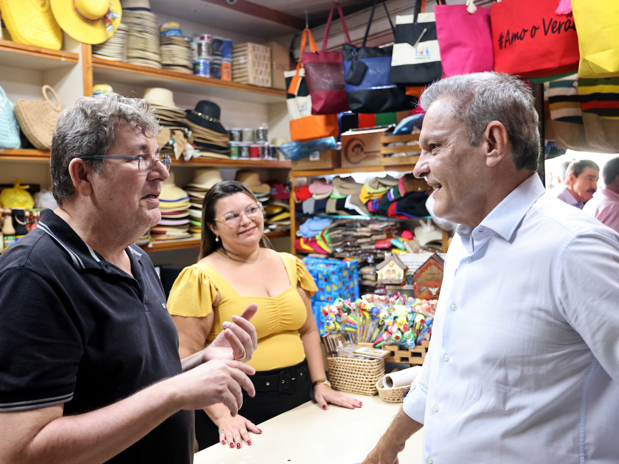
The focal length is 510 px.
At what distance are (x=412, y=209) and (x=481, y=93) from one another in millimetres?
2342

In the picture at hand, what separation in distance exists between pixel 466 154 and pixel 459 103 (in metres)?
0.12

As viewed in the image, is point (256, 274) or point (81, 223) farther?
point (256, 274)

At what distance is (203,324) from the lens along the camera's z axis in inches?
89.0

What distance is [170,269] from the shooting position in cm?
376

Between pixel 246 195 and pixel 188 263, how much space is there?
77.2 inches

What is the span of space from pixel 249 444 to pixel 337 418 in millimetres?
376

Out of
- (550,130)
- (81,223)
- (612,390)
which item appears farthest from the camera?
(550,130)

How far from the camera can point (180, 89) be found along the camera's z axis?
419 centimetres

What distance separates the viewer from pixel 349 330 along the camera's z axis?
2.41 meters

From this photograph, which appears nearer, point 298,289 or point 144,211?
point 144,211

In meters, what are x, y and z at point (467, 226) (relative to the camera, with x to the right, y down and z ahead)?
(0.39, -0.01, 1.26)

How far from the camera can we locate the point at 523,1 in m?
2.25

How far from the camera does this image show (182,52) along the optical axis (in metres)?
3.78

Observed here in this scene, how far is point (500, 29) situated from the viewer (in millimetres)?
2391

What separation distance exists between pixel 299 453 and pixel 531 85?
2250 millimetres

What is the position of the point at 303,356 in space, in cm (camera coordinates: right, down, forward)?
(-3, 58, 239)

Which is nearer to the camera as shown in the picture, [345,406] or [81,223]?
[81,223]

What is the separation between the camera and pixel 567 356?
3.28 feet

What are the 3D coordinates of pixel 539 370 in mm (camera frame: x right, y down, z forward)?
(459, 277, 1015)

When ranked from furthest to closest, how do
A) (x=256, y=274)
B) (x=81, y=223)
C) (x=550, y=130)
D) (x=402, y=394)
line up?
1. (x=550, y=130)
2. (x=256, y=274)
3. (x=402, y=394)
4. (x=81, y=223)

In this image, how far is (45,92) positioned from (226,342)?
2553mm

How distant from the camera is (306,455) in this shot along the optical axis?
1.67 meters
